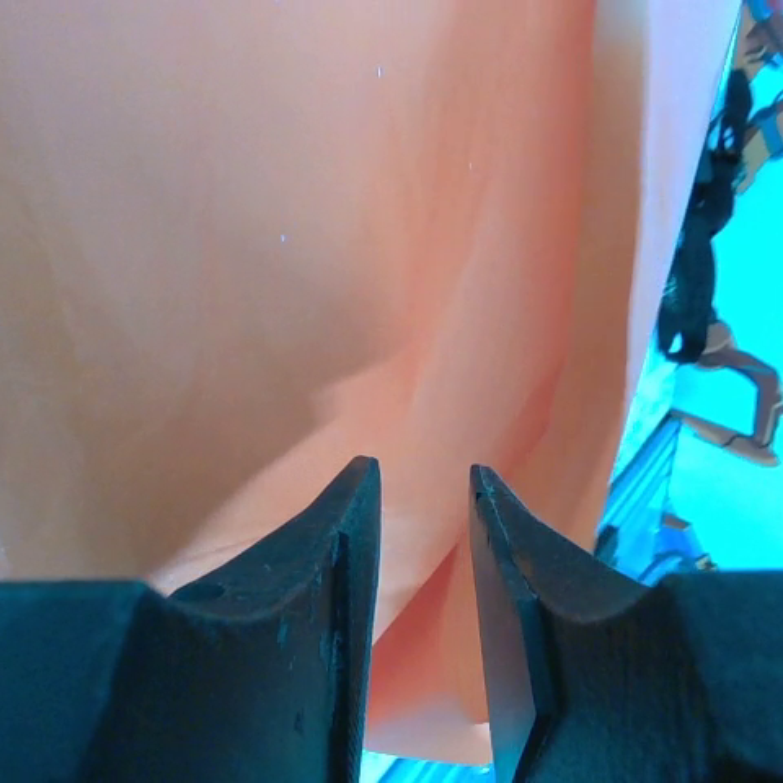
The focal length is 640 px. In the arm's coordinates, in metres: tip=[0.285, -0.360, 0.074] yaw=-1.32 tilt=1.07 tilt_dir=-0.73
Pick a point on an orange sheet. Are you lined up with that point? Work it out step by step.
Orange sheet: at (230, 245)
Going straight down, the gripper lands at: (313, 438)
Gap right in the picture ≈ -0.022 m
Gap up in the picture ≈ 0.053 m
Picture right, in the arm's axes = (cos(yaw), sin(yaw)) = (cos(-1.32), sin(-1.32)) = (0.248, -0.969)
Picture up, in the arm's axes = (-sin(yaw), cos(yaw)) = (0.969, 0.248)
Move = gap right · picture right + gap up · picture up = -0.022 · (0.248, -0.969) + 0.053 · (0.969, 0.248) = (0.046, 0.034) m
Target = tip + move = (0.285, -0.360) + (0.046, 0.034) = (0.331, -0.326) m
Distance to move = √(0.046² + 0.034²) = 0.057 m
Lined up (within 0.02 m)? 0.057 ≥ 0.02, so no
